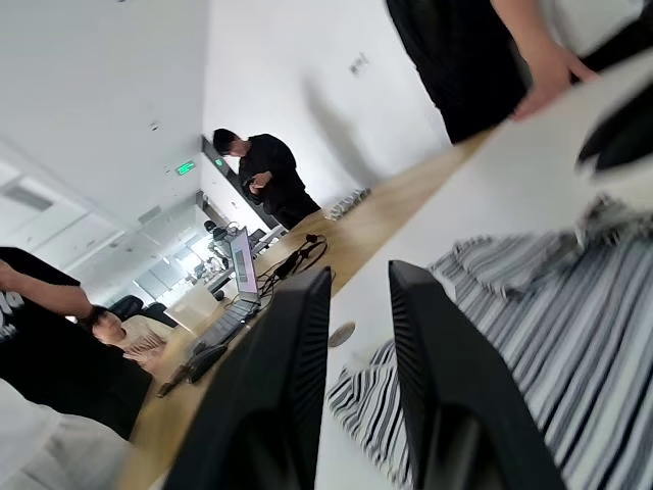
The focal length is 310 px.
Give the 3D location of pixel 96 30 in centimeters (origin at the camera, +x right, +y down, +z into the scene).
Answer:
(-139.6, -133.0, 174.8)

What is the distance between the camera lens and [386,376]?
1.002 ft

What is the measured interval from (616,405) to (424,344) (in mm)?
198

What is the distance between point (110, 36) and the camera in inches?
72.25

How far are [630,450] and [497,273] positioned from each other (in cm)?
19.5

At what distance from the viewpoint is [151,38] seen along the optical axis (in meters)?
2.023

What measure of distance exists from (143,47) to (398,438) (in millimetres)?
2740

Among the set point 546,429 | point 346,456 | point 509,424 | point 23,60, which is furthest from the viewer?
point 23,60

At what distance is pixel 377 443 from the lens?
0.254 meters

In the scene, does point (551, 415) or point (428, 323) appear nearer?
point (428, 323)

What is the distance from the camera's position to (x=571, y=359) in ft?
0.706

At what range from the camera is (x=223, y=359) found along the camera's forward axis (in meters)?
0.065

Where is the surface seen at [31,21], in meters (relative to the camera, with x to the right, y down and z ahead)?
(-1.544, -1.200, 1.481)

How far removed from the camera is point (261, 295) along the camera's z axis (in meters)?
0.998

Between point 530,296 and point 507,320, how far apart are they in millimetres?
31

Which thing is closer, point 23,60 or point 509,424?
point 509,424

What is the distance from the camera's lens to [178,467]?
0.046 metres

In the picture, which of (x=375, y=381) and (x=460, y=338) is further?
(x=375, y=381)

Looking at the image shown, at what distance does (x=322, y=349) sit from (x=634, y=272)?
0.926 ft

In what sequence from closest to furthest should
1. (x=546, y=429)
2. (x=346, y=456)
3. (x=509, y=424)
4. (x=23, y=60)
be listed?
(x=509, y=424), (x=546, y=429), (x=346, y=456), (x=23, y=60)

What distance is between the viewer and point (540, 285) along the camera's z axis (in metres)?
0.282

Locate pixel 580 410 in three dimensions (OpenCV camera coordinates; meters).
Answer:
(0.147, 0.091, 0.188)

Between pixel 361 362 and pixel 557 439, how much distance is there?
197 mm
